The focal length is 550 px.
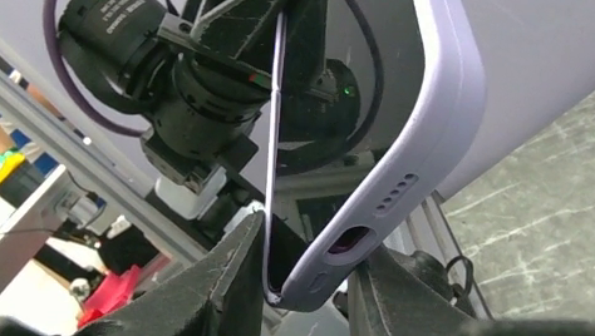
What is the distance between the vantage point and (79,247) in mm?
1398

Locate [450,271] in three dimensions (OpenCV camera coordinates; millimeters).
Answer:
(175, 118, 615)

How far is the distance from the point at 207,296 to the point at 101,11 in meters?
0.26

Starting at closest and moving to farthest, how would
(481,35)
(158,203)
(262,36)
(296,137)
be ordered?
1. (296,137)
2. (262,36)
3. (158,203)
4. (481,35)

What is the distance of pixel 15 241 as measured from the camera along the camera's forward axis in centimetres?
85.7

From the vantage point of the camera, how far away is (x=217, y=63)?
0.25m

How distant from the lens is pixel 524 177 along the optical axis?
639mm

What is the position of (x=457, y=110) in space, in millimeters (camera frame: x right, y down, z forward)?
(24, -9, 81)

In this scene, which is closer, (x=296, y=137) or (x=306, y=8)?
(x=296, y=137)

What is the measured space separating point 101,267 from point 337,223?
4.683ft

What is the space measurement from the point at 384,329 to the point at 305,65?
0.11 meters

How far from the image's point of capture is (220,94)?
0.29 metres

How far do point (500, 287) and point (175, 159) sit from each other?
0.36m

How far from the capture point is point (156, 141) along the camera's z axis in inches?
14.35

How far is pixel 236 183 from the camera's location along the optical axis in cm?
62.1

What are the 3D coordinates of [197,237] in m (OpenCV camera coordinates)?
(-0.111, 0.078, 0.619)

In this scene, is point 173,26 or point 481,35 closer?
point 173,26

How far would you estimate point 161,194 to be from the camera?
1.949ft

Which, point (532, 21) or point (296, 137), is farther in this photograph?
point (532, 21)

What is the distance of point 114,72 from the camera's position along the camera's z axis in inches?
12.43

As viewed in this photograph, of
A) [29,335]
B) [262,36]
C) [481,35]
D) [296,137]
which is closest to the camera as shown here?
[29,335]

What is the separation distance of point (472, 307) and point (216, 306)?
50.8 cm

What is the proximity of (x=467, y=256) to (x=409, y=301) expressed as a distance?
1.836ft
